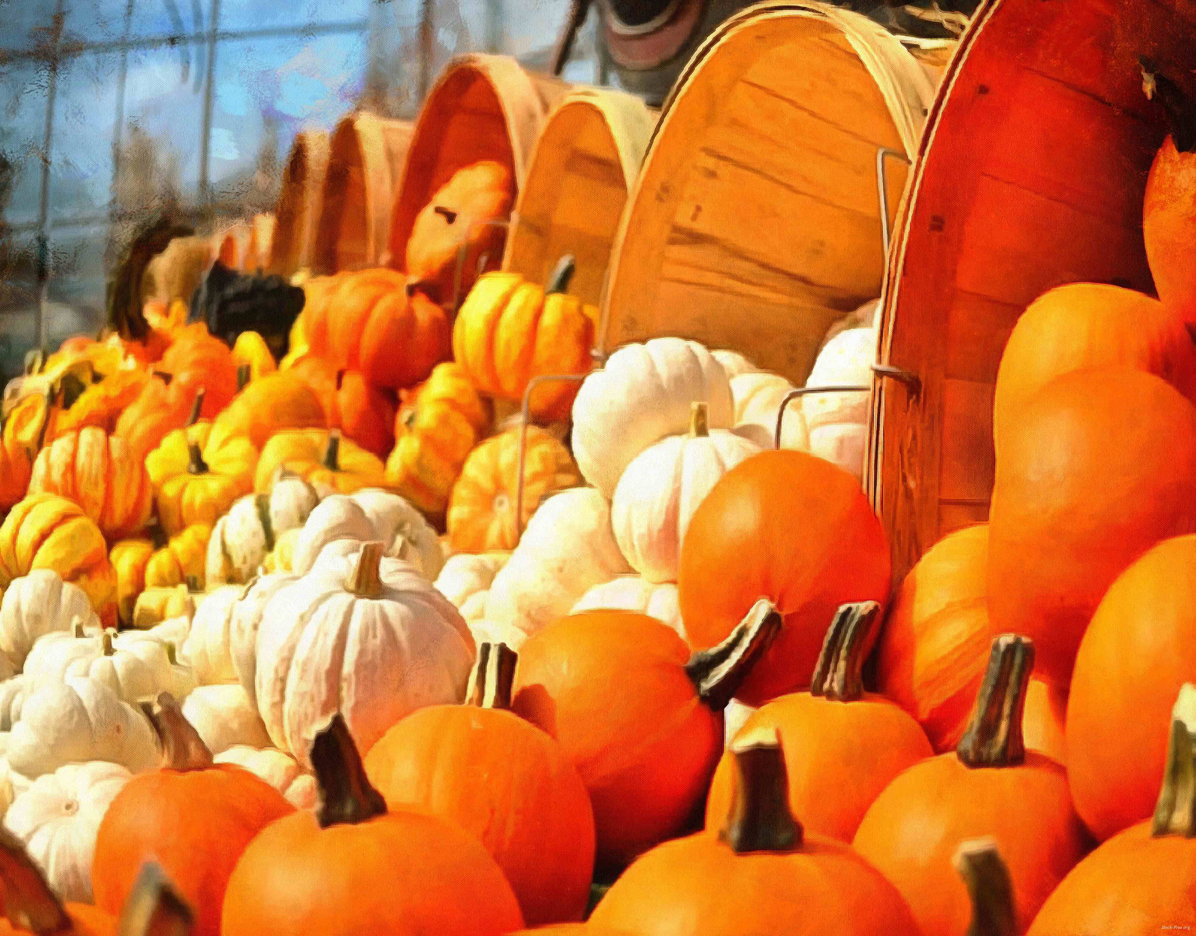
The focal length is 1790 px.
viewer distance to the white pumpkin at [357, 649] = 110.8 centimetres.
viewer distance to the orange pumpkin at [497, 788] = 87.8 centimetres.
viewer distance to the pumpkin stem at [1000, 706] = 81.1 centimetres.
viewer distance to the spot at pixel [529, 575] = 142.7 centimetres.
viewer distance to the spot at pixel [662, 732] = 99.7 centimetres.
